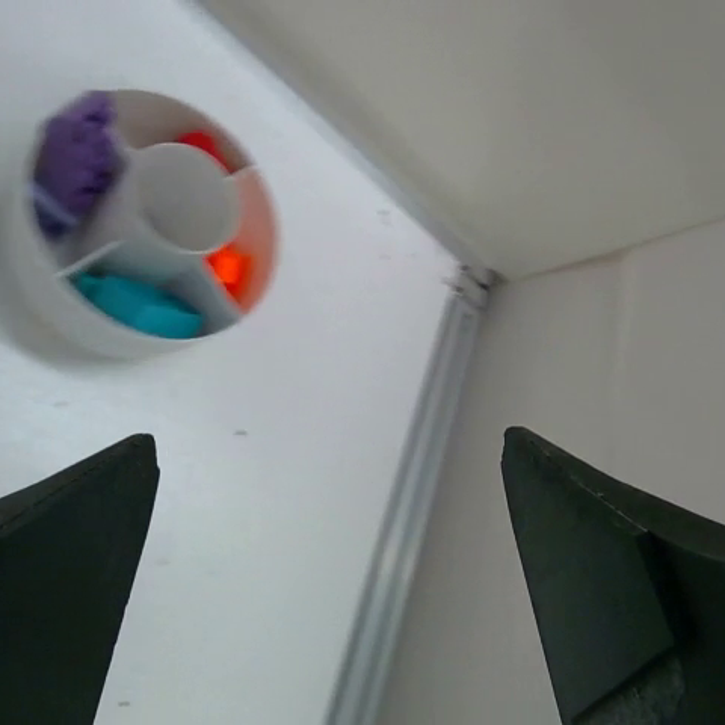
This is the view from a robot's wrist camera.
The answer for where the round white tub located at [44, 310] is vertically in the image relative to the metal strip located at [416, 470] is up.
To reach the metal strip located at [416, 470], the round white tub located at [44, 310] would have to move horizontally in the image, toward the right.
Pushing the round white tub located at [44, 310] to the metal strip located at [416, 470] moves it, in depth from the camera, farther
